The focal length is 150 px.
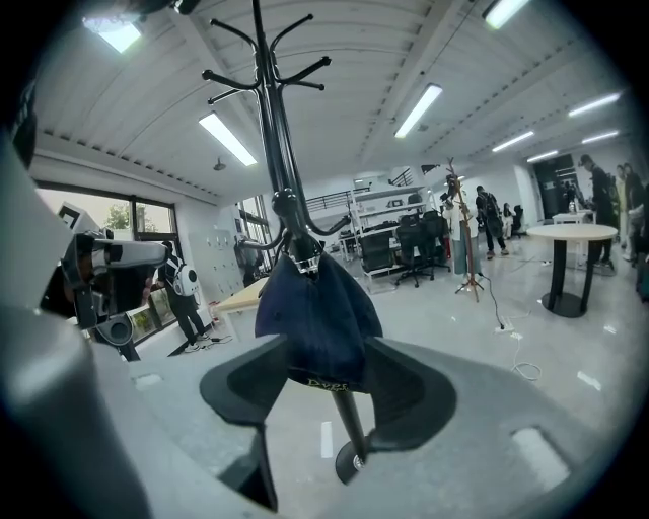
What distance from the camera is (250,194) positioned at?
3.306 meters

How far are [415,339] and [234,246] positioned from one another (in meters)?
4.017

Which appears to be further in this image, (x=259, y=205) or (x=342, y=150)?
(x=259, y=205)

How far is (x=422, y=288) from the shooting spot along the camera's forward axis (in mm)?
2129

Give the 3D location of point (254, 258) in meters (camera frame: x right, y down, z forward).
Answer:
(-2.021, -0.050, 4.014)

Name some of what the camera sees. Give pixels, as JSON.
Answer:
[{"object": "cap", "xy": [316, 314]}]

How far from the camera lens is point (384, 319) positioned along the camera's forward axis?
65.29 inches

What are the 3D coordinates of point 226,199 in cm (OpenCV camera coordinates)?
(-252.2, -156.0, 329.7)

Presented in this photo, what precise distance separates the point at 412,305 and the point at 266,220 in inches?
174.37

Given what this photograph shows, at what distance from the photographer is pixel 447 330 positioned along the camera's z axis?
1131 millimetres

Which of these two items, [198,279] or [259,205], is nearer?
[198,279]

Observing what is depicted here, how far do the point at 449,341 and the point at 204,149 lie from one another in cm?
384.3

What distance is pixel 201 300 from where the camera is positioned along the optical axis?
2301mm

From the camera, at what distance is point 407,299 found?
1951mm

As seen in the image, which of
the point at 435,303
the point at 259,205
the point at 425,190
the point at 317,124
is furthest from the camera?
the point at 259,205

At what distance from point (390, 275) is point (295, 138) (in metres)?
3.191

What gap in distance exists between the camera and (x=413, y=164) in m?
3.262

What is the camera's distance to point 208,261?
236.6cm
